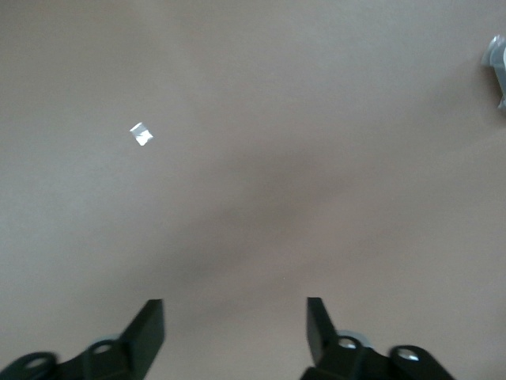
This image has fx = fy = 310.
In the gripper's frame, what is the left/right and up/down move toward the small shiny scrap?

16.6 cm left, 12.5 cm up

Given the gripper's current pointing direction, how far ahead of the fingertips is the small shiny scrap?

31.7 cm

